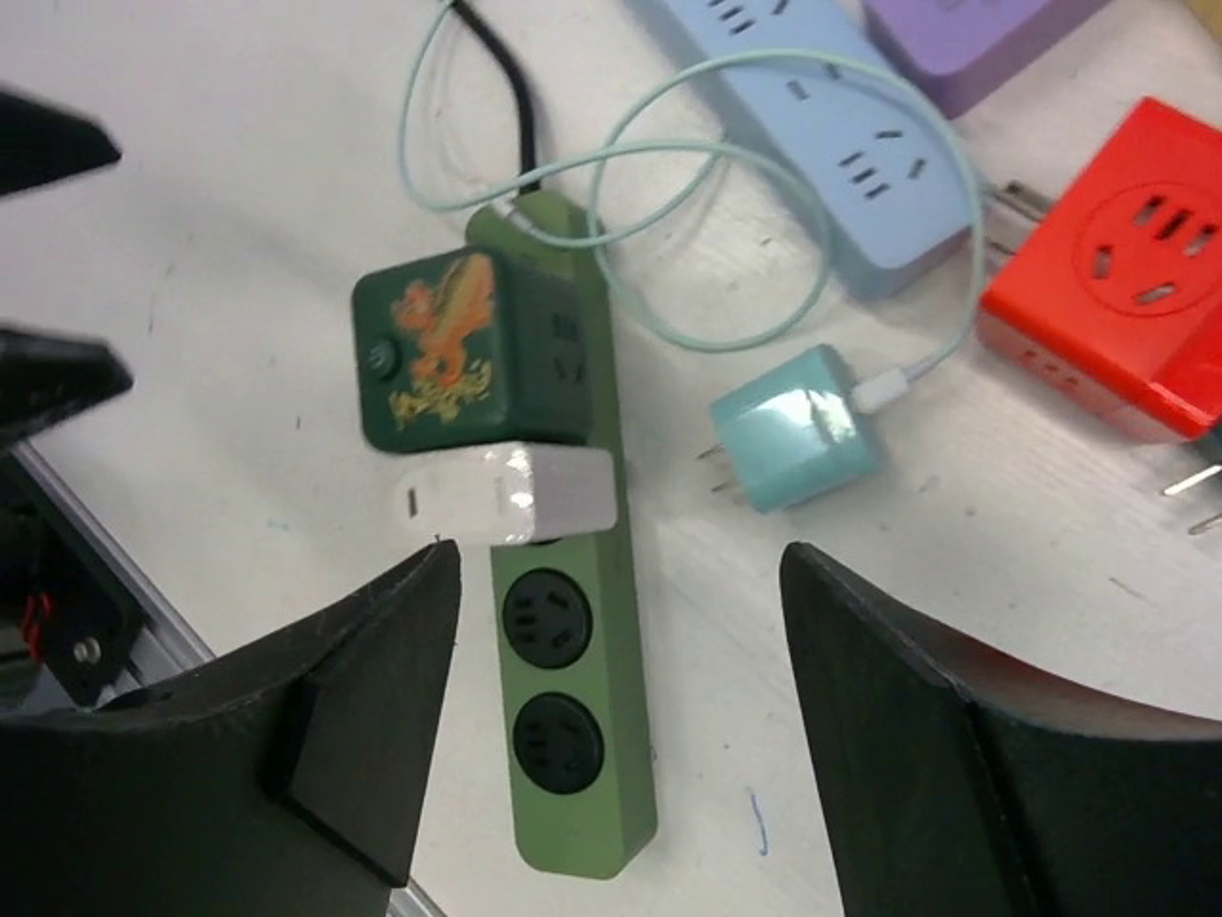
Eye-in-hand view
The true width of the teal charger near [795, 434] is 4 cm.
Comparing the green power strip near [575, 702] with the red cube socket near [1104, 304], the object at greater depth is the green power strip.
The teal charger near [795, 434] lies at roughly 23 cm from the camera.
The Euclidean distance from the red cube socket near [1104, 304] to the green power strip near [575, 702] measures 20 cm.
